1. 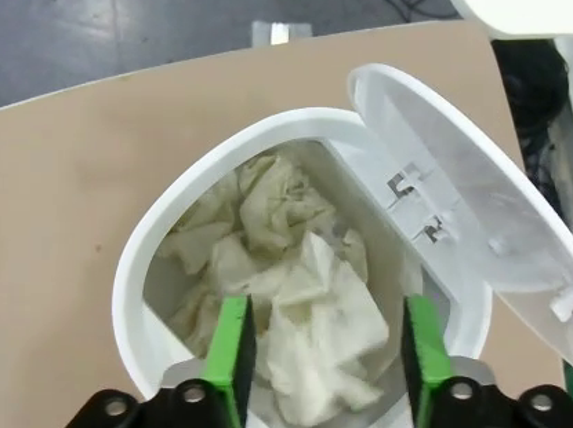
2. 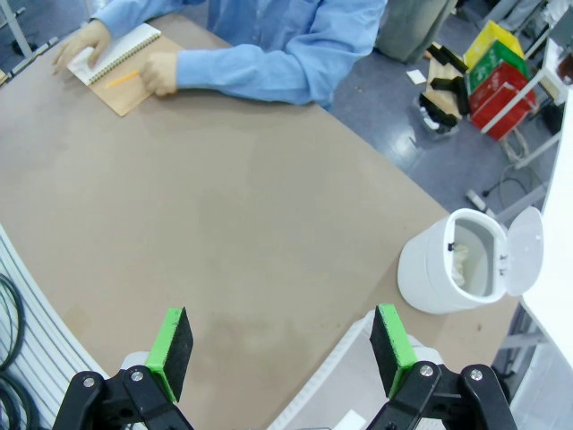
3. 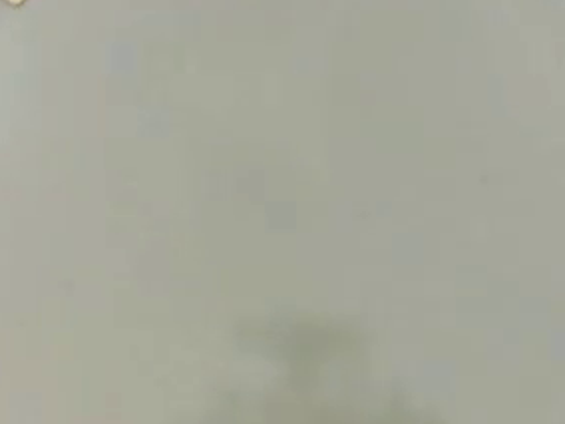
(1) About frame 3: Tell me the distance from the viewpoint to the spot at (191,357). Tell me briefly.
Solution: The camera is 0.455 metres from the spot at (191,357).
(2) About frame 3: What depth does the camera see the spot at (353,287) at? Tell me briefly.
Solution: Estimated at 0.461 metres.
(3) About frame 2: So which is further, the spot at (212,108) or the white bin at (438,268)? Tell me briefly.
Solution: The spot at (212,108) is further.
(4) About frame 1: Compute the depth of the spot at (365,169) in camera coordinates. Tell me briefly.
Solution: That's 0.186 metres.
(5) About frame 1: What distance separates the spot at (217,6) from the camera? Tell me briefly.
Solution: Around 1.168 metres.
